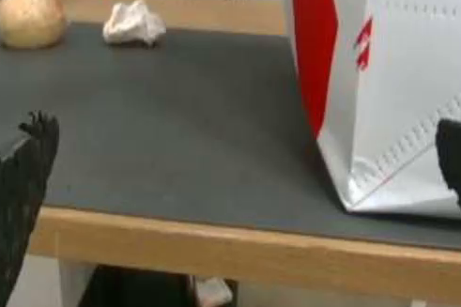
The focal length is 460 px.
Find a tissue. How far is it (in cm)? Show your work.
Location: (131, 23)
Opposite edges: (107, 20), (163, 23)
Size in the image = sqrt((163 - 107)^2 + (23 - 20)^2) = 56 px
Real size ≈ 6.8 cm
Depth = focal length * real size / size in the image = 460 * 6.8 / 56 = 55.9 cm
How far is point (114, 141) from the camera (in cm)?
34.8
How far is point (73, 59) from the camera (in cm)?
51.9
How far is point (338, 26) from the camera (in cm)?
26.4
